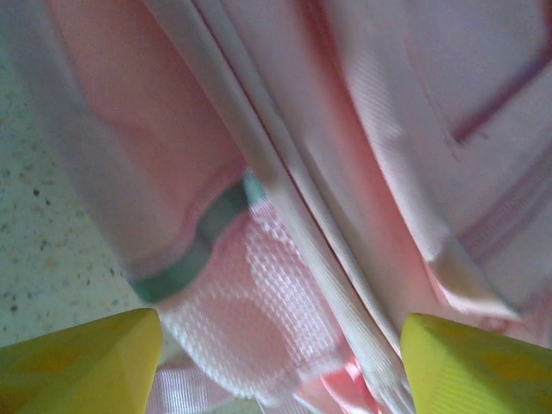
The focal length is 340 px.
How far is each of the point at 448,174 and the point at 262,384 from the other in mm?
88

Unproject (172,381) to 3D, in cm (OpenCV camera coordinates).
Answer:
(-5.1, 8.7, 16.6)

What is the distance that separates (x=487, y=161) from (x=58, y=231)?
15.2 centimetres

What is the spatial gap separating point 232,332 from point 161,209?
4.5 cm

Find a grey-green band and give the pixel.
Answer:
[203, 246]

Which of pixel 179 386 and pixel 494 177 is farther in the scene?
pixel 179 386

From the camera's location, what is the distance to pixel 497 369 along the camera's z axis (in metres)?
0.067

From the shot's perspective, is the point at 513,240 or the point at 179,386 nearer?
the point at 513,240

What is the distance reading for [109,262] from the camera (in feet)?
0.468

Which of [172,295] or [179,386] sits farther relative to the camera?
[179,386]

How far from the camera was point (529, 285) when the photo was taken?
0.309 ft

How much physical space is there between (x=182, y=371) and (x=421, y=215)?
0.142 metres

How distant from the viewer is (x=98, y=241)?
0.139m

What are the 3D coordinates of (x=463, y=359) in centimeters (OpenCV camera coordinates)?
(3.7, 3.0, 6.5)

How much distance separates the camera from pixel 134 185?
0.088m

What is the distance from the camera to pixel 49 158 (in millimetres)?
126

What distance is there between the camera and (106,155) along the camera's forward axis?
0.085 m

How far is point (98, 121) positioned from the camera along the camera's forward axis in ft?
0.274
